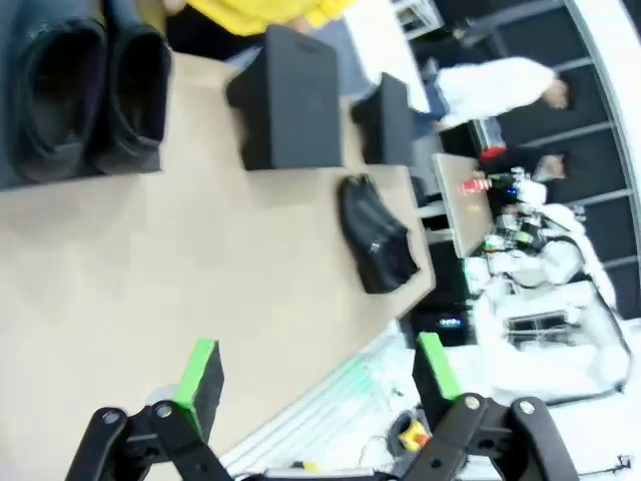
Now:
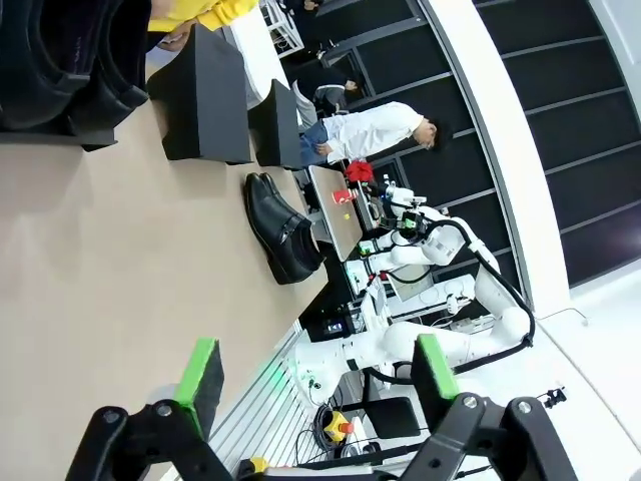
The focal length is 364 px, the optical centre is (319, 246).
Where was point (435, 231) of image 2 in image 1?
[548, 246]
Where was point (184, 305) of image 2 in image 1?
[243, 320]
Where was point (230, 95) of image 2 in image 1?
[318, 97]
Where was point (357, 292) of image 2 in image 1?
[472, 290]
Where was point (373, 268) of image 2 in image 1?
[493, 266]
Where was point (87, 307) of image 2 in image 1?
[132, 325]
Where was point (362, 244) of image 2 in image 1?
[487, 238]
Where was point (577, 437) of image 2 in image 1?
out of view
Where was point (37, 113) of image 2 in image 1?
[49, 175]
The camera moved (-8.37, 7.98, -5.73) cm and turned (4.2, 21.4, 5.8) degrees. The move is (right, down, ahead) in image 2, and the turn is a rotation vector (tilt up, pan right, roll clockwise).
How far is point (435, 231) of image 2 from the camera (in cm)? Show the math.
Match in image 1: (548, 246)
Lens distortion: too large to triangulate
Depth by eye ≈ 123.4 cm
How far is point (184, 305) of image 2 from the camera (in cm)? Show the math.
Match in image 1: (243, 320)
Lens distortion: too large to triangulate
Depth by eye ≈ 48.8 cm
